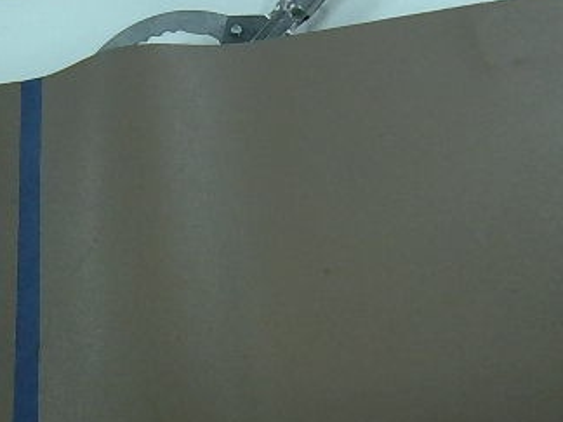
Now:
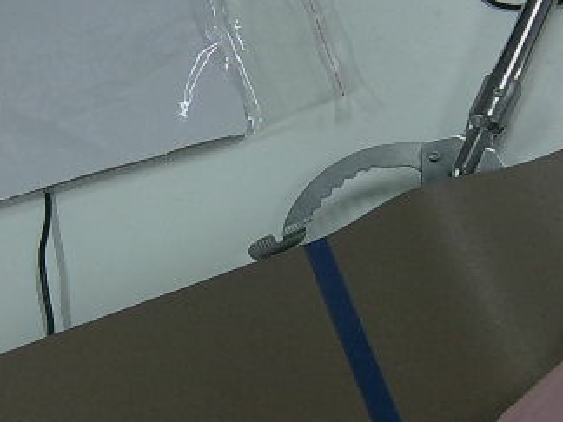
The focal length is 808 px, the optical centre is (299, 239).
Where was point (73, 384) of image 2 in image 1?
out of view
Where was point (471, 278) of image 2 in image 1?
[147, 137]
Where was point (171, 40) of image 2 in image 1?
out of view
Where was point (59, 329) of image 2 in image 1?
out of view
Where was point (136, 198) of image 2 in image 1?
out of view
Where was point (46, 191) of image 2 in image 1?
out of view
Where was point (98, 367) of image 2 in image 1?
out of view
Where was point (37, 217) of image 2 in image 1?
out of view
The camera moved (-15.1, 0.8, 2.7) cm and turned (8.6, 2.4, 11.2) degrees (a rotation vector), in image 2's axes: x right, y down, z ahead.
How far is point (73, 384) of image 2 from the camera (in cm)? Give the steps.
Match in image 1: out of view, so can't triangulate
Depth by eye ≈ 32.5 cm
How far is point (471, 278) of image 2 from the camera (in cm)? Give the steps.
Match in image 1: (147, 137)
Lens distortion: small
Corrected for the turn = (147, 137) rotated by (-8.6, -2.4, -11.2) degrees = (107, 293)
Shift in x = 107 − 471 = -364 px
Pixels from centre = 107 − 299 = -192 px
Depth = (focal length × move right − pixels from centre × move ahead) ÷ shift = (808 × (-15.1) − (-192) × 2.7) ÷ (-364) = (-12200.8 − (-518.4)) ÷ (-364) = -11682.4 ÷ (-364) = 32.1 cm
